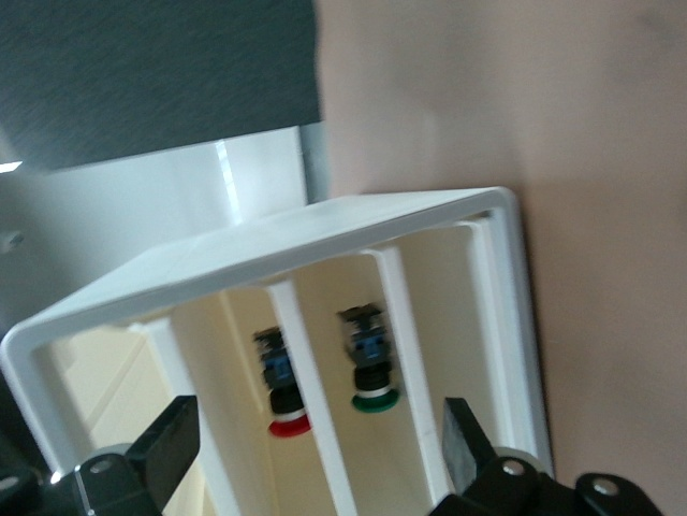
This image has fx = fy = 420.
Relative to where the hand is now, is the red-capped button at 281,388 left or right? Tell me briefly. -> Should be left.
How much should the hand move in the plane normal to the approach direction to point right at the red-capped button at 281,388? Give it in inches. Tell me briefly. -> Shift 1.5 inches left and 1.7 inches down.
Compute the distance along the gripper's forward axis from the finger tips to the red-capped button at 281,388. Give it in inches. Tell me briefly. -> Close to 5.5 inches.
